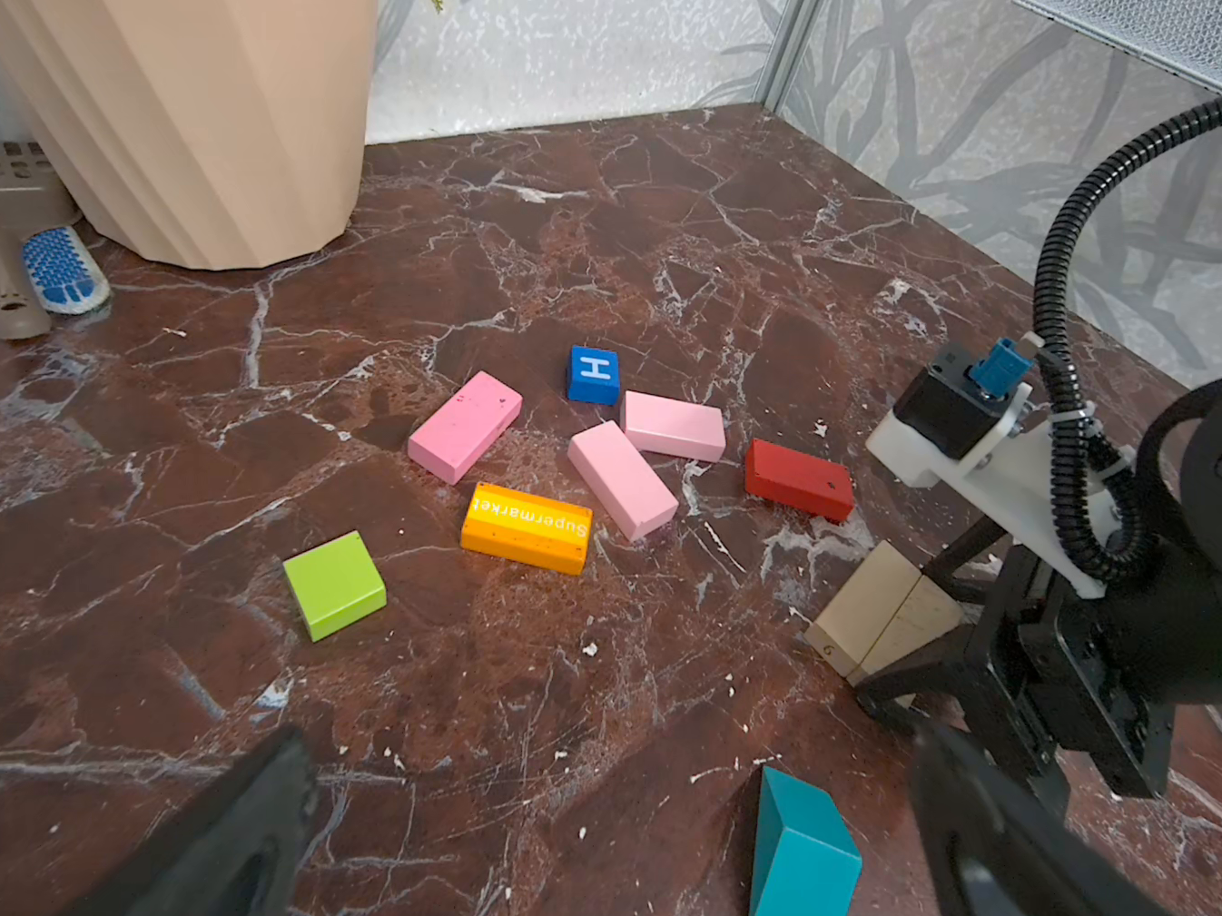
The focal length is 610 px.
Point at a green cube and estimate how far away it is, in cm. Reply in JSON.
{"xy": [333, 578], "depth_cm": 24.8}
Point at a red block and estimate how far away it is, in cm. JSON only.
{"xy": [799, 480], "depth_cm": 35.0}
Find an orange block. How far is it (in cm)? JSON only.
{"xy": [527, 529], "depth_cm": 28.4}
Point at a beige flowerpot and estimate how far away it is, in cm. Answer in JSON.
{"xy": [175, 14], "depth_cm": 25.9}
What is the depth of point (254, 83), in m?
0.294
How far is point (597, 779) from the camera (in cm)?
23.8
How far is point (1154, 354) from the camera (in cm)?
64.3
